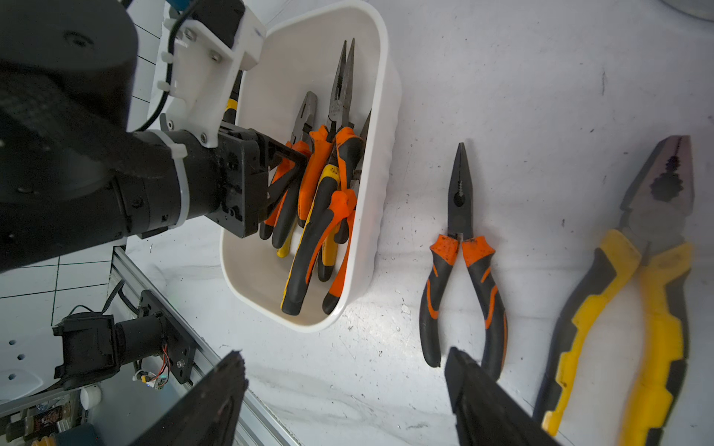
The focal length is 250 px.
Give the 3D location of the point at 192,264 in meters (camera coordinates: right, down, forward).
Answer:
(-0.256, 0.064, 0.415)

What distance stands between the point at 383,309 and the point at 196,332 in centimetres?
33.4

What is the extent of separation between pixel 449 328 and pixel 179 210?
8.41 inches

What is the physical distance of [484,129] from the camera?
193 millimetres

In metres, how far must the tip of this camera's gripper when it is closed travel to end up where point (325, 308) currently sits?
0.105

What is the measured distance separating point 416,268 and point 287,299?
0.361ft

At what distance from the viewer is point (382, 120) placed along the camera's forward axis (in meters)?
0.183

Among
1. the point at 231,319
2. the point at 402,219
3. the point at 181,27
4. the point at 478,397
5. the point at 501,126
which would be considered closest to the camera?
the point at 478,397

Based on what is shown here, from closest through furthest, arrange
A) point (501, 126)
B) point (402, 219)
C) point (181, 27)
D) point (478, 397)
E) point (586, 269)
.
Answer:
point (478, 397), point (181, 27), point (586, 269), point (501, 126), point (402, 219)

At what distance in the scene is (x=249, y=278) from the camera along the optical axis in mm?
262

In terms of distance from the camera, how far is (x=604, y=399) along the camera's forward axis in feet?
0.499

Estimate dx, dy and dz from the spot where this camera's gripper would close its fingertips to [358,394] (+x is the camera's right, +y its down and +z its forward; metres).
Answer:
(0.011, 0.103, 0.146)

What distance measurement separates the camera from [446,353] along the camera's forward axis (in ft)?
0.657

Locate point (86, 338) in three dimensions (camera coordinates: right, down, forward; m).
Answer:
(-0.353, 0.146, 0.339)

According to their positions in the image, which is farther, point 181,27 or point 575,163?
point 575,163

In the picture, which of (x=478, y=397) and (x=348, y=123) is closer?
(x=478, y=397)

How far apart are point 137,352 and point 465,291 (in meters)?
0.494

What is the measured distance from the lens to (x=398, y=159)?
23.0 cm

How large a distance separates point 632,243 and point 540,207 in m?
0.047

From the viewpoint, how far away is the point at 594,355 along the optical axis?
0.155m

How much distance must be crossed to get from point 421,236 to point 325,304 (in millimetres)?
97

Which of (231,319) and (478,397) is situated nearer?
(478,397)

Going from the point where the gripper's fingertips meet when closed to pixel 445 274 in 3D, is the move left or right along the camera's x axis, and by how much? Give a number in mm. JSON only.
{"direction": "right", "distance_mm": 75}

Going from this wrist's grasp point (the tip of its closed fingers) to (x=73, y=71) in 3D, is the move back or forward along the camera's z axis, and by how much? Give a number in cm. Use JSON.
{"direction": "back", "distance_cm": 1.8}

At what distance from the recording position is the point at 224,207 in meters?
0.185

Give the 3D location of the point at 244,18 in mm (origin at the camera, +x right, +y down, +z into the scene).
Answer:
(-62, -117, 153)

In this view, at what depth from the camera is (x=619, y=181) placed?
0.153 m
